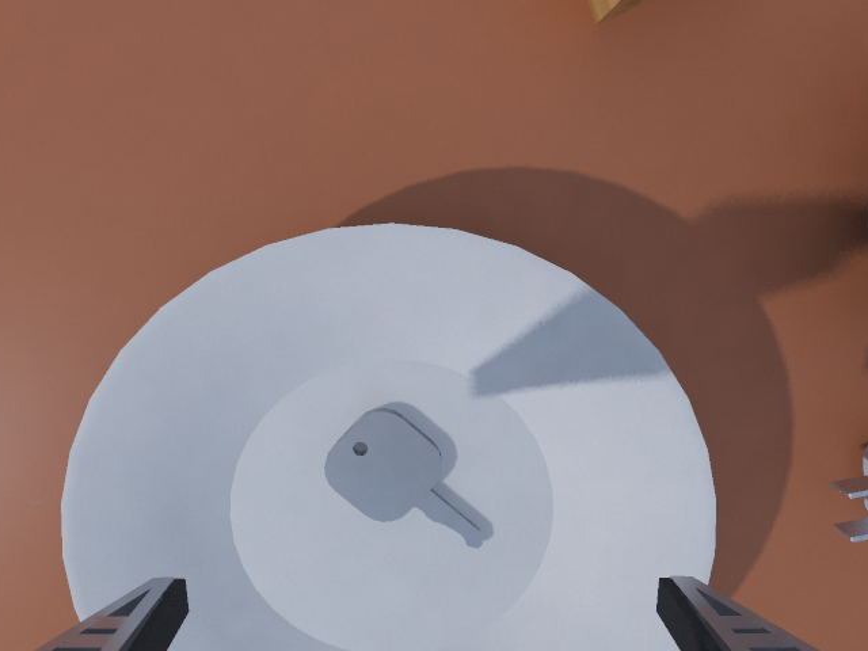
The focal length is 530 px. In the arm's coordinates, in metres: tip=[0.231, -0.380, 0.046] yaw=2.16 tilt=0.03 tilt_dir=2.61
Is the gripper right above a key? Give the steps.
Key: at (392, 472)
Going straight down, the gripper lands at: (413, 483)
Offset right in the picture ≈ -0.005 m
Offset up in the picture ≈ 0.003 m
Picture right, in the arm's axes = (cos(yaw), sin(yaw)) = (cos(2.16), sin(2.16)) = (-0.556, 0.831)
Picture up, in the arm's axes = (-sin(yaw), cos(yaw)) = (-0.831, -0.556)
Move = offset right * picture right + offset up * picture up = -0.005 * (-0.556, 0.831) + 0.003 * (-0.831, -0.556) = (0.000, -0.006) m
New position = tip + move = (0.231, -0.380) + (0.000, -0.006) = (0.231, -0.386) m
Distance to move = sqrt(0.000^2 + (-0.006)^2) = 0.006 m
Lined up (within 0.02 m)? 0.006 < 0.02, so yes
